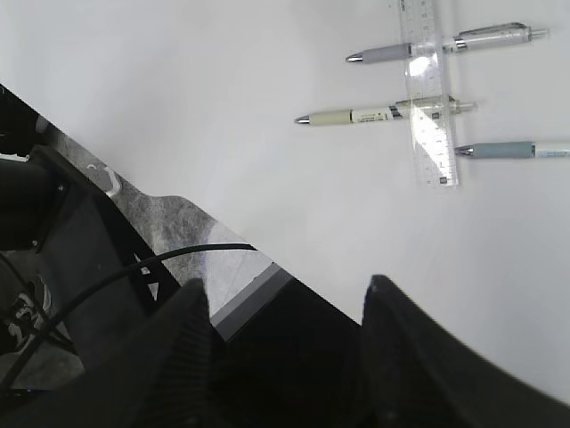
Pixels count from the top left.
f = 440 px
[request] Where is the ruler located at <427, 98> left-right relative to the gripper fingers, and how far? Reply in plain English.
[reply] 4.6 inches to the right.
[request] Given the gripper's current pointing direction, how far ahead of the fingertips is the ruler located at <427, 98>? Reply in plain English.
[reply] Roughly 9.5 inches ahead of the tips.
